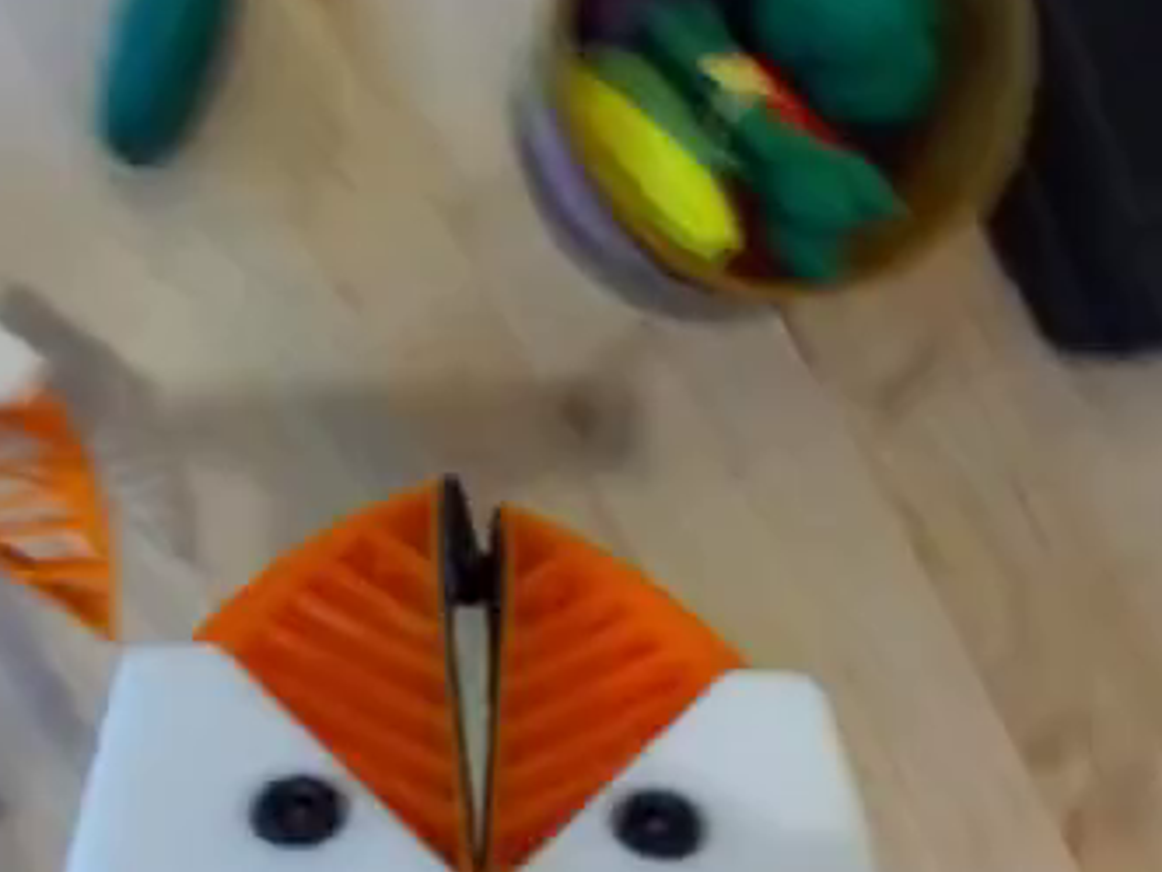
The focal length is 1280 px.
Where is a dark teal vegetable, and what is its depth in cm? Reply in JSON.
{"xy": [166, 15], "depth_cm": 38.3}
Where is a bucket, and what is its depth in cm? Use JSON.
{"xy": [778, 68], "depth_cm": 38.1}
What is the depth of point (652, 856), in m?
0.14
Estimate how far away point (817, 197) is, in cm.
33.8
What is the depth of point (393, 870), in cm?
13.5
